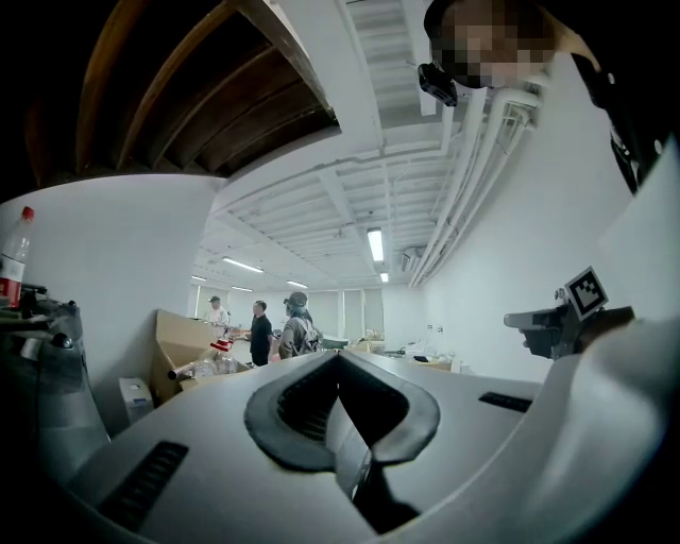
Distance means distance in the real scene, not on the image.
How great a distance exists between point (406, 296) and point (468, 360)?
9.329ft

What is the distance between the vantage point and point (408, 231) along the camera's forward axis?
2.57m

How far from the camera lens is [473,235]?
170.1 cm

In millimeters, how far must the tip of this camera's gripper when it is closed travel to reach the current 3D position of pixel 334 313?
5112

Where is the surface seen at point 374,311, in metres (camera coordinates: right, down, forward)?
(1.199, 1.214, 4.781)

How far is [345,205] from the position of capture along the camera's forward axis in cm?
178.9

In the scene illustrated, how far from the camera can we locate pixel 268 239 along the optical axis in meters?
2.87

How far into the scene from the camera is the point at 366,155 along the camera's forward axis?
41.18 inches

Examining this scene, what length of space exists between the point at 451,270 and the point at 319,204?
8.582 ft

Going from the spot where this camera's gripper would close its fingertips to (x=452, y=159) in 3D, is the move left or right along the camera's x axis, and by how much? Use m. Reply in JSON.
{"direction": "right", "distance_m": 1.137}

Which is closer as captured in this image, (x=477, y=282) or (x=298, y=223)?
(x=477, y=282)

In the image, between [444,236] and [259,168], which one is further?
[444,236]

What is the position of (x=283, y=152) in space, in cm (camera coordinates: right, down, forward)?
(-41.5, -95.6, 106.3)

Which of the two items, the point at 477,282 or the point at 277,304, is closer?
the point at 477,282

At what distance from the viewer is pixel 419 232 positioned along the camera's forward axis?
2.59 m

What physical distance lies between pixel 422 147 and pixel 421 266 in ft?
9.03

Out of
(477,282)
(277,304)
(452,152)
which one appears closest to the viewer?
(452,152)

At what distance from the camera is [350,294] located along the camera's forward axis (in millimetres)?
4983

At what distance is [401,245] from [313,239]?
176.3 centimetres

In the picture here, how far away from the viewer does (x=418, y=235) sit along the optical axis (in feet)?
8.81

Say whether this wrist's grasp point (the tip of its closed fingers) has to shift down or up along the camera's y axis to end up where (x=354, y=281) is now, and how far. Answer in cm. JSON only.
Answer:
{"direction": "down", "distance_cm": 20.0}

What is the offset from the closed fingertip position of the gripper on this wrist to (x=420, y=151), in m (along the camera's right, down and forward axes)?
(0.590, -0.912, 0.784)

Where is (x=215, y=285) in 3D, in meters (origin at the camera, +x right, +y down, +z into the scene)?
(-3.686, 0.390, 4.230)

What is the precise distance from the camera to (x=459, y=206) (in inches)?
53.22

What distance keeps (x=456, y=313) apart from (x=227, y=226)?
4.06 m

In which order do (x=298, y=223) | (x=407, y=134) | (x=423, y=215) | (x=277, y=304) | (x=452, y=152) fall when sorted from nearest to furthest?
(x=407, y=134), (x=452, y=152), (x=423, y=215), (x=298, y=223), (x=277, y=304)

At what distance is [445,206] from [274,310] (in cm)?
485.0
